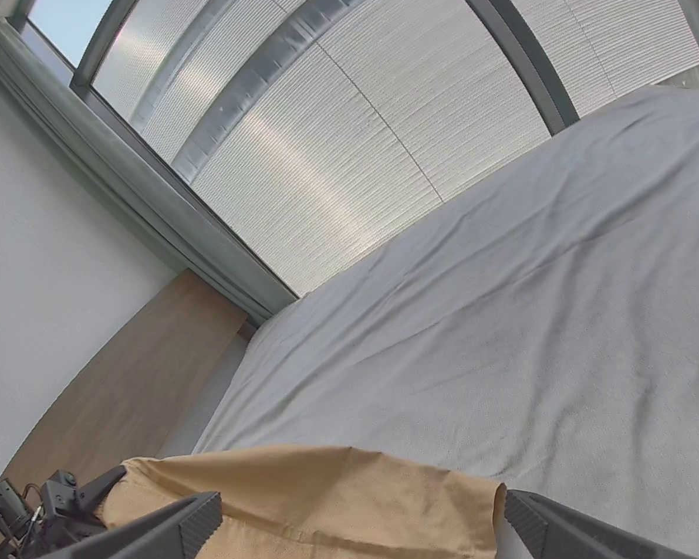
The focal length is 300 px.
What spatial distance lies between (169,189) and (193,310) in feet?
1.810

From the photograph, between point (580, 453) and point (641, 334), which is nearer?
point (580, 453)

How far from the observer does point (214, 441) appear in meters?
0.809

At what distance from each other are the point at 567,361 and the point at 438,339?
8.87 inches

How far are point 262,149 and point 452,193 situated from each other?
81.4 centimetres

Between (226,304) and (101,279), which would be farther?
(226,304)

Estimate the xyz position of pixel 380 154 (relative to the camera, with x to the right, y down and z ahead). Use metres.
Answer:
(0.120, -0.504, 1.208)

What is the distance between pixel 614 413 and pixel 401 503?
0.229 meters

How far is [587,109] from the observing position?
0.855 m

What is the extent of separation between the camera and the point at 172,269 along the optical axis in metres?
1.451

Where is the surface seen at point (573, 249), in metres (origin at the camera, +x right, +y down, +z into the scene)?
(0.361, -0.063, 0.428)

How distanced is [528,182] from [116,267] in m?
1.610

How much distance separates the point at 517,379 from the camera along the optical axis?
323mm

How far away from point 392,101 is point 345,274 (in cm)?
69.6

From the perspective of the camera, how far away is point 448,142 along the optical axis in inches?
44.99

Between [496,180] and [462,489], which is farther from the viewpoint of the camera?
[496,180]

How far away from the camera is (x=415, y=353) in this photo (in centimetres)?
50.8

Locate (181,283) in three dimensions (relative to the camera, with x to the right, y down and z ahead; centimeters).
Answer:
(-79.9, -0.8, 135.6)

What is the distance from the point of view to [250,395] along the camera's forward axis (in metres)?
0.894

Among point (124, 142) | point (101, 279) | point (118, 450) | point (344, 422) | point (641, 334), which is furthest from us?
point (124, 142)

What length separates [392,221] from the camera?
131.9 cm

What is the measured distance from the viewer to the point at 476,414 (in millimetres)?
325

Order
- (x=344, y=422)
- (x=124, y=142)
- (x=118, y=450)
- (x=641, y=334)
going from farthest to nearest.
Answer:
(x=124, y=142), (x=118, y=450), (x=344, y=422), (x=641, y=334)
